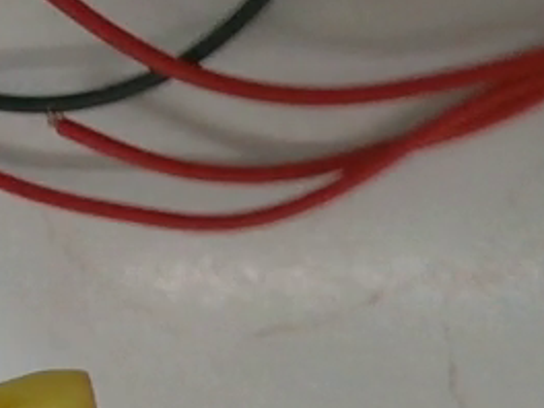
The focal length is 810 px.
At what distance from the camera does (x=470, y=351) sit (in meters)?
0.142

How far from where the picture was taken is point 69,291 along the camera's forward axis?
162 mm

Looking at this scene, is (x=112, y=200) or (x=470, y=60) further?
(x=112, y=200)

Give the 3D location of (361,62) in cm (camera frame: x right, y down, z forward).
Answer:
(1.4, -2.2, 12.6)

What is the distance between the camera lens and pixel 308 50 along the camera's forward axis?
12.8 cm

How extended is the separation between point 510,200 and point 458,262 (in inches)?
0.56

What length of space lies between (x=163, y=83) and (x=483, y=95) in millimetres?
53

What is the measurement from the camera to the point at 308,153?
0.135 meters

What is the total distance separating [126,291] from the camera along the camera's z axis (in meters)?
0.158

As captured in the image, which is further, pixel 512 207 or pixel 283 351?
pixel 283 351

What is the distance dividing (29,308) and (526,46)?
10.8 cm

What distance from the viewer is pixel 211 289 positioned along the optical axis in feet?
0.499

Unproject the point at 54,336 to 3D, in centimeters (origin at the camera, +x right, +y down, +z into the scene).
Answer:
(-4.3, 2.6, 16.7)

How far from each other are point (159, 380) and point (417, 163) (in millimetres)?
70

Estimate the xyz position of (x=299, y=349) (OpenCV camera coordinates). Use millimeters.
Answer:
(5, 26, 152)

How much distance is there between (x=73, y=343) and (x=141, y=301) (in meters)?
0.019

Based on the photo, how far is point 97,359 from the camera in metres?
0.166

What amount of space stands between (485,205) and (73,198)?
0.074m

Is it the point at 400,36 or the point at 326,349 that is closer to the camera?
the point at 400,36

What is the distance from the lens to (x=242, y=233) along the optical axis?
0.145 meters

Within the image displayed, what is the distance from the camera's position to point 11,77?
14.5 cm
